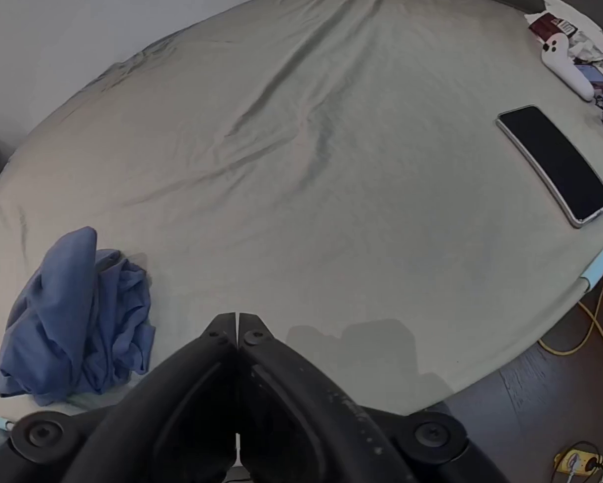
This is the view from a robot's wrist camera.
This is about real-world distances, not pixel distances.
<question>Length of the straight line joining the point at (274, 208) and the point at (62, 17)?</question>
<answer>148.8 cm</answer>
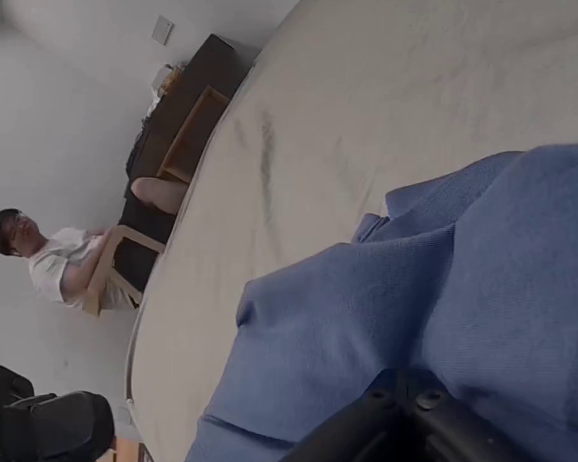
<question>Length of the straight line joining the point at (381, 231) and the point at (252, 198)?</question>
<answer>25.4 cm</answer>
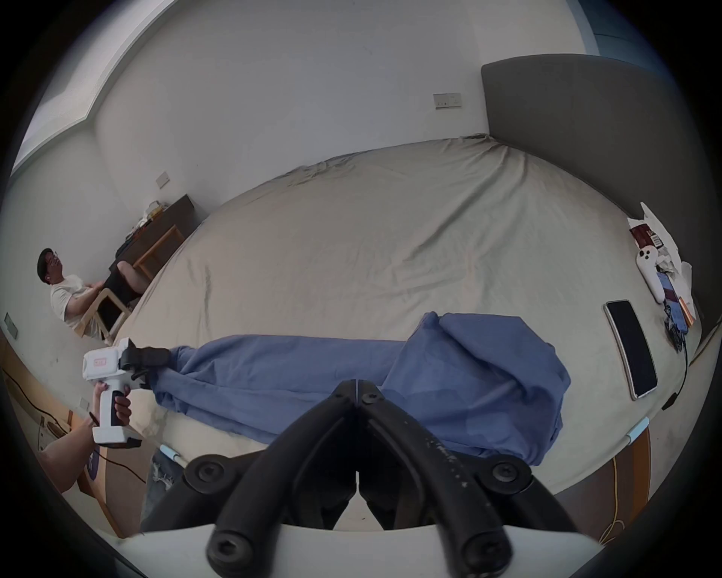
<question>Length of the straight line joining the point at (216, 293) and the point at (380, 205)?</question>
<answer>47.1 cm</answer>
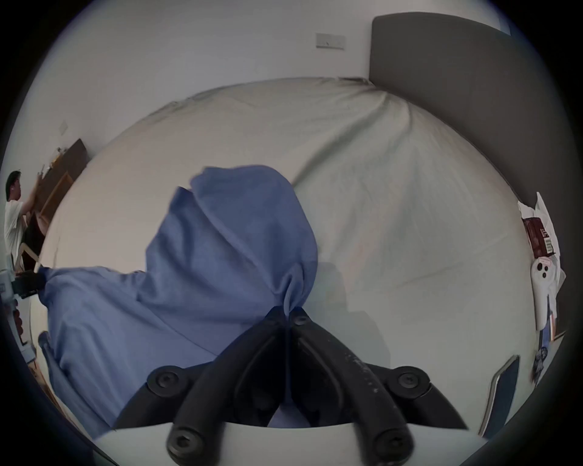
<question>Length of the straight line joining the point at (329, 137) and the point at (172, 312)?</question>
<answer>29.9 cm</answer>
